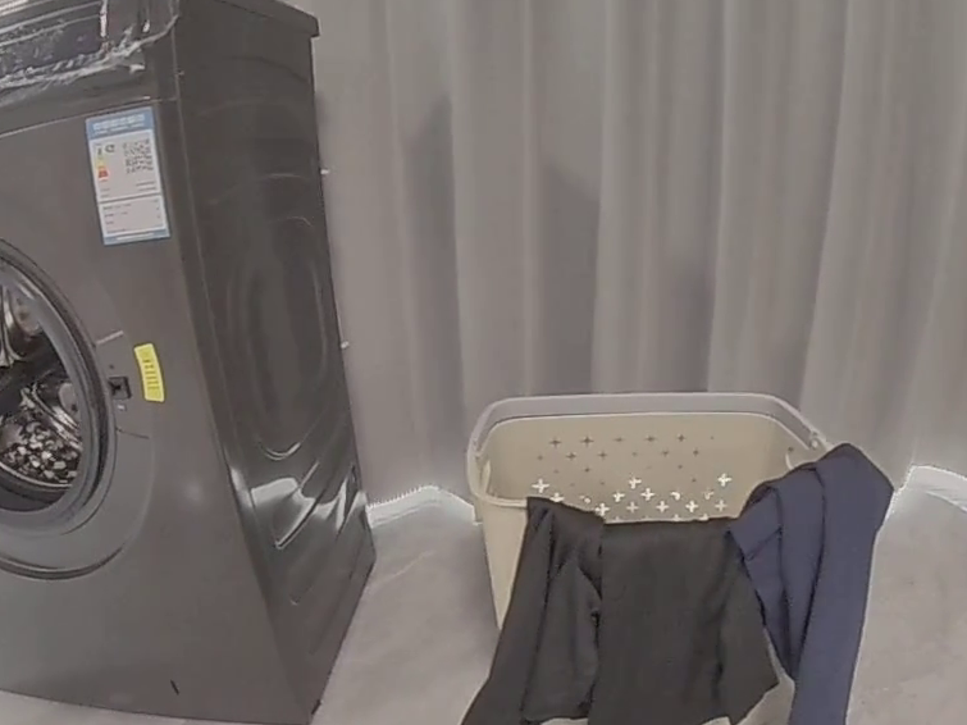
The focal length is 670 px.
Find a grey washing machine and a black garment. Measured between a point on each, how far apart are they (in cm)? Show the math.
Grey washing machine: at (53, 213), depth ≈ 48.9 cm
Black garment: at (633, 629), depth ≈ 62.8 cm
Difference in the image plane ≈ 65.3 cm
Depth difference = 62.8 - 48.9 = 13.9 cm
Straight-line distance = sqrt(difference in the image plane^2 + depth difference^2) = sqrt(65.3^2 + 13.9^2) = 66.8 cm
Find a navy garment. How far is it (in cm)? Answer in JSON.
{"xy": [804, 534], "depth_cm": 60.5}
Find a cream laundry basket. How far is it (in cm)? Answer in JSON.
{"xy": [625, 459], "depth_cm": 87.4}
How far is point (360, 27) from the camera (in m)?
0.916
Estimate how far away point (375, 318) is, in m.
1.127
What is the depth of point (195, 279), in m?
0.540
